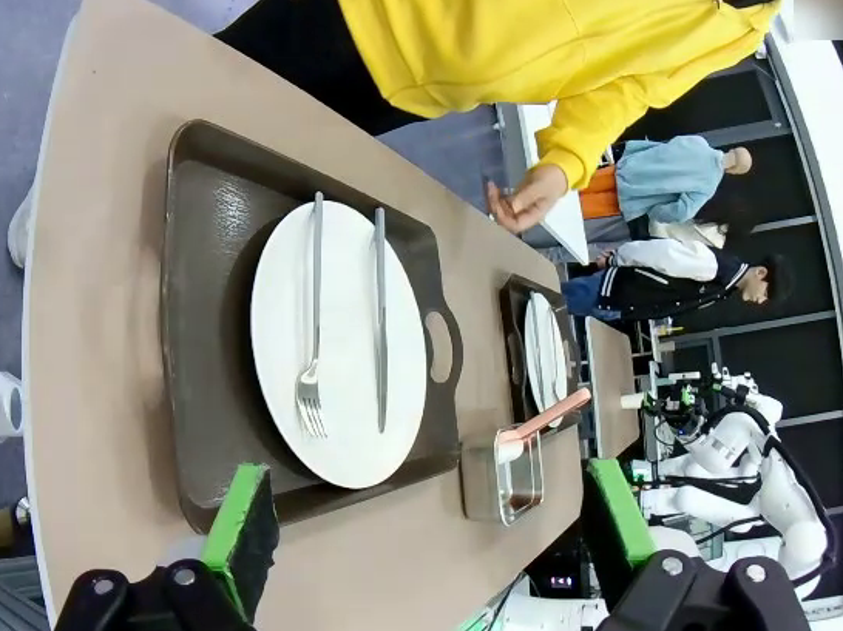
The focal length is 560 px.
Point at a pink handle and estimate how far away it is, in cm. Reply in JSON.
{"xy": [572, 403], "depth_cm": 70.5}
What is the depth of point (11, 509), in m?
0.899
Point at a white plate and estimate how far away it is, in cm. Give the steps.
Location: (355, 457)
Edges: (310, 203), (367, 486)
Span in pixels = √((367 − 310)² + (486 − 203)²) = 289 px
Physical span ≈ 25.3 cm
Distance from the camera = focal length × physical span ÷ span in pixels = 560 × 25.3 ÷ 289 = 49.0 cm
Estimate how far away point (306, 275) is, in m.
0.459
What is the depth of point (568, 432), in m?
1.184
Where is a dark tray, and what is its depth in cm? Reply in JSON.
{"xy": [232, 188], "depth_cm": 41.8}
